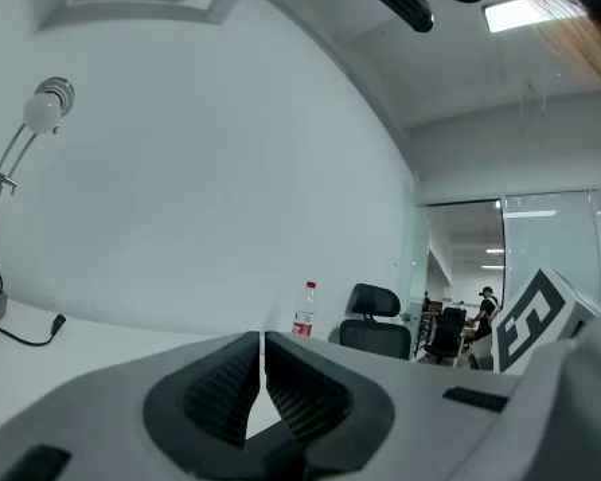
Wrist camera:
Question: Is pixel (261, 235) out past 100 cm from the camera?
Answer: No.

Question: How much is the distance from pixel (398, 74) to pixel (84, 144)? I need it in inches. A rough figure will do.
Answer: I get 119 in.

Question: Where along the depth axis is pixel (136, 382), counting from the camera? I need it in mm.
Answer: Estimated at 43 mm.

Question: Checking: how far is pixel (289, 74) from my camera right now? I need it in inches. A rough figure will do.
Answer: Roughly 32 in.

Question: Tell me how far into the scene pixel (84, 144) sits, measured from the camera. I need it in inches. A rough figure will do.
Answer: Pixel (84, 144) sits about 12 in away.

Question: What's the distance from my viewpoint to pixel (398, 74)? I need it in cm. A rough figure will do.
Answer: Around 199 cm.

